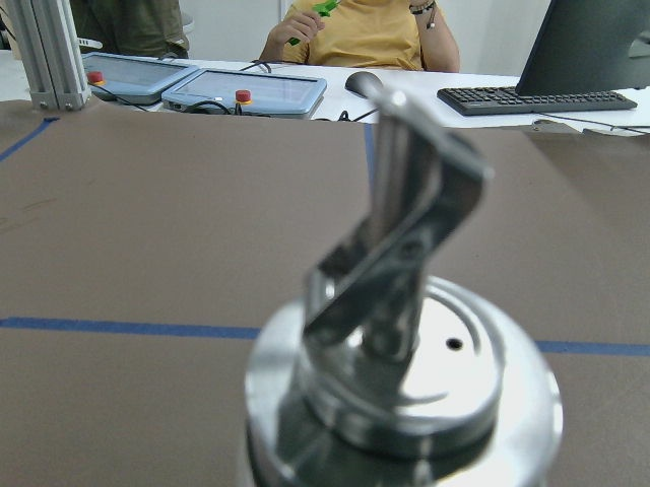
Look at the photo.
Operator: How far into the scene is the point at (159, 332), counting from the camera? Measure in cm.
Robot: 30.8 cm
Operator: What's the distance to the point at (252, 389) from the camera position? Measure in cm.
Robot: 15.9 cm
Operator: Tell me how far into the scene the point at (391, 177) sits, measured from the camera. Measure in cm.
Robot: 12.4 cm
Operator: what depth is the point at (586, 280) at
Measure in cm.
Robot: 37.8 cm
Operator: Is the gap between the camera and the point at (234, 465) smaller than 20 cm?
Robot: no
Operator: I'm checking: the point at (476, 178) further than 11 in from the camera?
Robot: no
